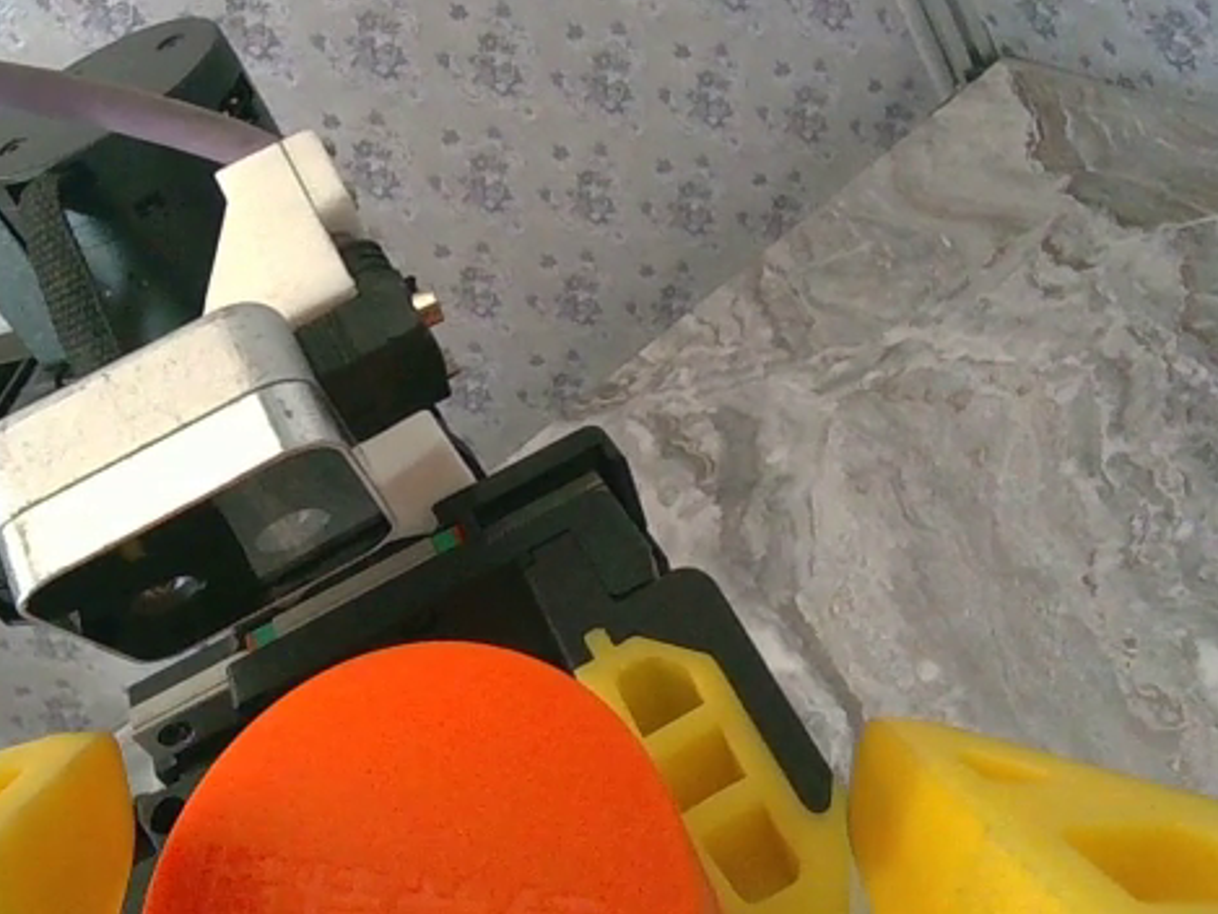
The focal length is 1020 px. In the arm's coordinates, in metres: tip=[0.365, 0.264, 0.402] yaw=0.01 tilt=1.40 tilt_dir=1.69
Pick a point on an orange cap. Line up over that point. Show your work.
Orange cap: at (442, 832)
Going straight down, the gripper lands at: (490, 774)
Gap right in the image ≈ -0.002 m
Gap up in the image ≈ -0.007 m
Image right, in the arm's axes = (cos(yaw), sin(yaw)) = (cos(0.01), sin(0.01)) = (1.000, 0.010)
Image up, in the arm's axes = (-sin(yaw), cos(yaw)) = (-0.010, 1.000)
Move = gap right × image right + gap up × image up = -0.002 × (1.000, 0.010) + (-0.007) × (-0.010, 1.000) = (-0.002, -0.007) m
Target = tip + move = (0.365, 0.264) + (-0.002, -0.007) = (0.363, 0.257) m
Length of the move = √((-0.002)² + (-0.007)²) = 0.007 m
Already lined up (within 0.02 m)? 0.007 < 0.02, so yes
